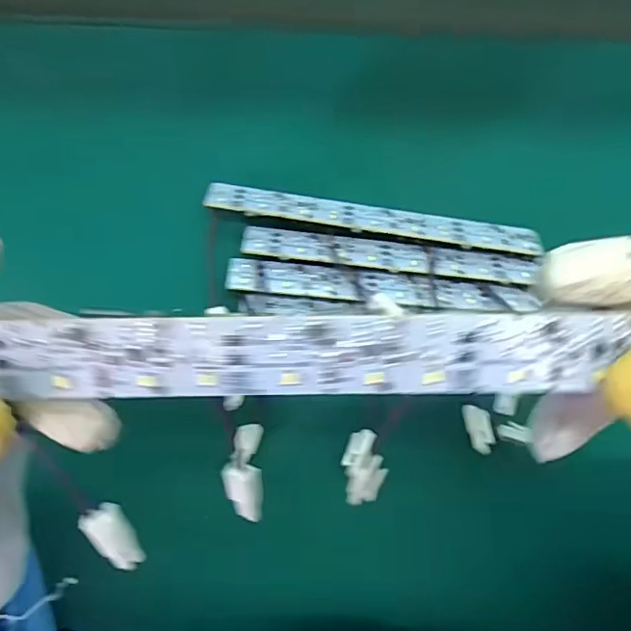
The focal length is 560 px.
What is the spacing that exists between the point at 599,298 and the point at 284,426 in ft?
0.68

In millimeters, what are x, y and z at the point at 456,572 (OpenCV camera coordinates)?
(82, 151, 326)

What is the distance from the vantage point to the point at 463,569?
326 millimetres

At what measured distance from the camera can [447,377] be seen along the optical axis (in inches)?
6.39

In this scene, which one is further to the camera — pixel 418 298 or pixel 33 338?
pixel 418 298

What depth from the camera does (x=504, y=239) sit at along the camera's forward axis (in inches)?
13.27

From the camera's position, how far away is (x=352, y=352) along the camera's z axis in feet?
0.52

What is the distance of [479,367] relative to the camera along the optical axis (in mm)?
163

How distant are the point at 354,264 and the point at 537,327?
17.3 centimetres

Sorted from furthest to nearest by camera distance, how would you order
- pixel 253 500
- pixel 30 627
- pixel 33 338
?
pixel 30 627
pixel 253 500
pixel 33 338

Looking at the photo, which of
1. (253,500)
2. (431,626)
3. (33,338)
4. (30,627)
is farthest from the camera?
(431,626)

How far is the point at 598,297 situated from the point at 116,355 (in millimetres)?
132

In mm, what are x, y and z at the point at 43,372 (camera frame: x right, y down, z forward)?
(-76, 16, 154)

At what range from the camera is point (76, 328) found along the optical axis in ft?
0.49

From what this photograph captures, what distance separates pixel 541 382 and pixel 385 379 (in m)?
0.05

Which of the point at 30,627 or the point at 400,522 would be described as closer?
the point at 30,627

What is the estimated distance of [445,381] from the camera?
16.3cm

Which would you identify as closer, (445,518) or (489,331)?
(489,331)

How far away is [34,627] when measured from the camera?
27.1 cm

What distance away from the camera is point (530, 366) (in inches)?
6.41

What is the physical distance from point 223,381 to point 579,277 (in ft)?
0.33

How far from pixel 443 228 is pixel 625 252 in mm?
188

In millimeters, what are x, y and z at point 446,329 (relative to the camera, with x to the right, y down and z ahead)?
(36, 4, 158)
